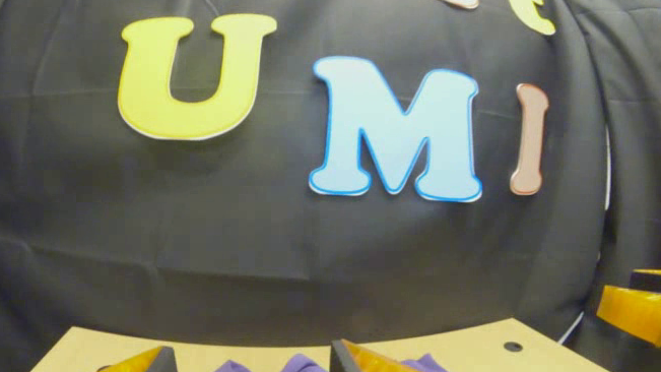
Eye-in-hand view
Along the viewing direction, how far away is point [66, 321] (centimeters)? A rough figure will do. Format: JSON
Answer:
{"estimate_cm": 54}
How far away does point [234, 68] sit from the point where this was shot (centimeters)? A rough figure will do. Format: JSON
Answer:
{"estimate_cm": 65}
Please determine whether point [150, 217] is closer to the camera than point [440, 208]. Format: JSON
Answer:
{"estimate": true}
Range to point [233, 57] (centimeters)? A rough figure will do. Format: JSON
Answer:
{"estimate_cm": 65}
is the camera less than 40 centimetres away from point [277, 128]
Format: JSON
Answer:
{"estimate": false}
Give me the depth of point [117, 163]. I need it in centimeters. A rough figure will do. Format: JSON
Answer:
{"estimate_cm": 58}
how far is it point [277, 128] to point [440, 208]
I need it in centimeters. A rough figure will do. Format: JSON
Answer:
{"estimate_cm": 40}
